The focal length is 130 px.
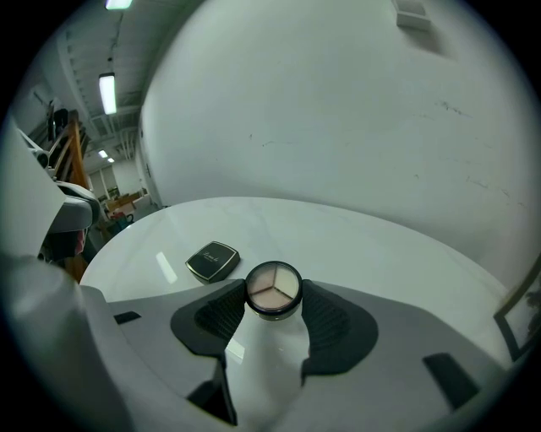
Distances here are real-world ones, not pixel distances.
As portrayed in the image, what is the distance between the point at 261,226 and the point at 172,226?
10.55 inches

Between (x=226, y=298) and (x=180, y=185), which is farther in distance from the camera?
(x=180, y=185)

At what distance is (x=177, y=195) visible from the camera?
3.909 ft

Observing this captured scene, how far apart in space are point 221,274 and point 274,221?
179 millimetres

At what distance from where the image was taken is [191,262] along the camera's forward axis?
0.173 m

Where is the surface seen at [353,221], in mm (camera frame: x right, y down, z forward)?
(197, 9, 288)

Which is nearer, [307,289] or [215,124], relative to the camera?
[307,289]

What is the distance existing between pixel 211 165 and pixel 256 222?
1.714ft

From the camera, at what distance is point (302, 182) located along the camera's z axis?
394mm

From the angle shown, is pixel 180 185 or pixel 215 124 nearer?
pixel 215 124

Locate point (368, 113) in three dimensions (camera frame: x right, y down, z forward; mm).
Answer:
(224, -249, 212)

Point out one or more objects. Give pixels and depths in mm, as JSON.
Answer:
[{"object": "round compact", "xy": [273, 290], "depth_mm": 96}, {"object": "square compact", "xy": [211, 261], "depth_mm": 175}]

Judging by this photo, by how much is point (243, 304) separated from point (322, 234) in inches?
8.23

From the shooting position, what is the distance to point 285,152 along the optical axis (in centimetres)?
38.1

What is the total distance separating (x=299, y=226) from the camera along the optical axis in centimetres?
28.4

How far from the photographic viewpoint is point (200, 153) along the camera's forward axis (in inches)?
25.25

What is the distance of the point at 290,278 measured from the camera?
0.334 feet

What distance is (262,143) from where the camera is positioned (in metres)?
0.410
